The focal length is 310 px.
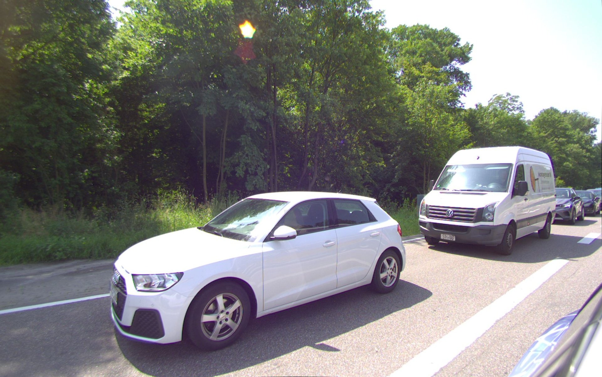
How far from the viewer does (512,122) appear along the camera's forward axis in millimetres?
46383

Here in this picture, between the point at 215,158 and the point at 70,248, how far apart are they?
9268 mm

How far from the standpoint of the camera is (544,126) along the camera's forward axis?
183 ft

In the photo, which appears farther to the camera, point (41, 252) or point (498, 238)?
point (498, 238)

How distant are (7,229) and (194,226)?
6.69 m

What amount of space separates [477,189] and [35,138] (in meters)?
11.8

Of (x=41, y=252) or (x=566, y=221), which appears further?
(x=566, y=221)

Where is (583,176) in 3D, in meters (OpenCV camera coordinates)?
(61.85, -1.82, 67.15)

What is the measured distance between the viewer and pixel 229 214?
4379 mm

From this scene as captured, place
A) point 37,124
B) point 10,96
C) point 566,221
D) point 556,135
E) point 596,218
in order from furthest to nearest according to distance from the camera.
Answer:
point 556,135
point 596,218
point 566,221
point 37,124
point 10,96

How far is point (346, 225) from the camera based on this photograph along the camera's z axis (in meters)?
4.75

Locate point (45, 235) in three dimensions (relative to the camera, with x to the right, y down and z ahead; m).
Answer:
(-5.93, 1.15, 7.35)

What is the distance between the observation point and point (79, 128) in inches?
441

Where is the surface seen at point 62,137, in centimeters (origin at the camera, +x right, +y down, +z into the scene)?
(-717, -140, 952)

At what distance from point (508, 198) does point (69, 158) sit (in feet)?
41.7

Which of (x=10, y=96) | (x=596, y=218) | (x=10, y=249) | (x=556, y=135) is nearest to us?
(x=10, y=249)

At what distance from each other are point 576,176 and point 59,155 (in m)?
88.2

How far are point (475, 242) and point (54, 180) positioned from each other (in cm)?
1220

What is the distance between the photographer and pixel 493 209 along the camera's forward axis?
6.85m

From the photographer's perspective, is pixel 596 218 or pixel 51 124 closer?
pixel 51 124

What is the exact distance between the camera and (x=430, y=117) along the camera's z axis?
3221cm

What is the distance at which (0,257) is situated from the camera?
5970 mm

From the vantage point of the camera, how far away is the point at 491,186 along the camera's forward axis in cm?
739
